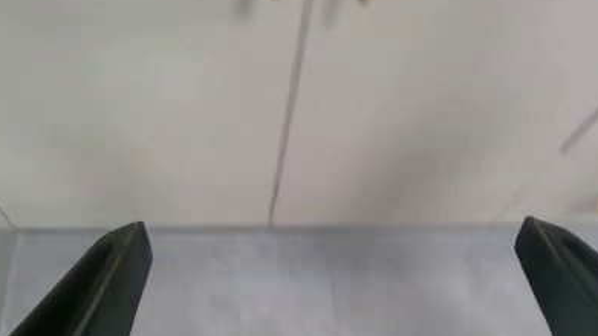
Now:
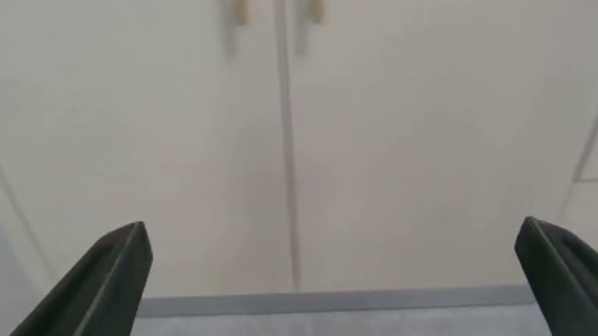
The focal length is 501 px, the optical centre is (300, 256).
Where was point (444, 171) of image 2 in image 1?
[445, 138]
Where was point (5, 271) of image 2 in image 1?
out of view
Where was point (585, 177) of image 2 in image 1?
[570, 150]
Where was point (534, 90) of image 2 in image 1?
[559, 78]
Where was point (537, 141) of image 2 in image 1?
[542, 119]
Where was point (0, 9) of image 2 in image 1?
out of view
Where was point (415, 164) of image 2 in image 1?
[420, 131]
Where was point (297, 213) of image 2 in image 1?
[287, 164]
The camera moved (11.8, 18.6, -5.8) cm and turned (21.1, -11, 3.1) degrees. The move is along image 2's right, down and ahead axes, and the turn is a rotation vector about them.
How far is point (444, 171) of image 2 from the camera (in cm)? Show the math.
In image 1: (445, 138)
Lens distortion: small
With the camera's turn undone = (445, 138) rotated by (-21.1, 11, -3.1) degrees = (551, 313)
Shift in y = 313 - 171 = 142 px
Pixels from centre = 313 - 256 = 57 px
Depth = (focal length · move down - pixels from centre · move ahead) / shift = (501 · 18.6 - 57 · (-5.8)) / 142 = (9318.6 - (-330.6)) / 142 = 9649.2 / 142 = 68.0 cm
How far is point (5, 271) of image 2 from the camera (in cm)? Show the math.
In image 1: out of view, so can't triangulate
Depth by eye ≈ 74.3 cm
